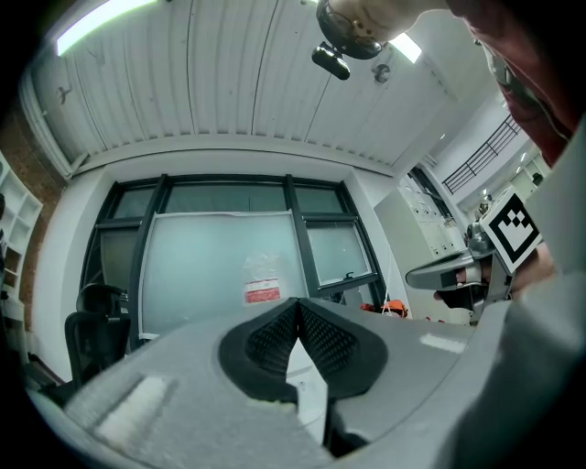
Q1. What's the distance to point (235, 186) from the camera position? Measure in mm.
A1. roughly 1732 millimeters

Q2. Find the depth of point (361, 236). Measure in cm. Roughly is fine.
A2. roughly 173 centimeters

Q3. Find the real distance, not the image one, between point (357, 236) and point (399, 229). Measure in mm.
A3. roughly 572 millimeters

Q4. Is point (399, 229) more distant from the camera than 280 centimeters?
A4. no

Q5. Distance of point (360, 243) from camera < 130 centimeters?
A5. no

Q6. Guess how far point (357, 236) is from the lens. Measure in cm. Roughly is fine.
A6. roughly 176 centimeters

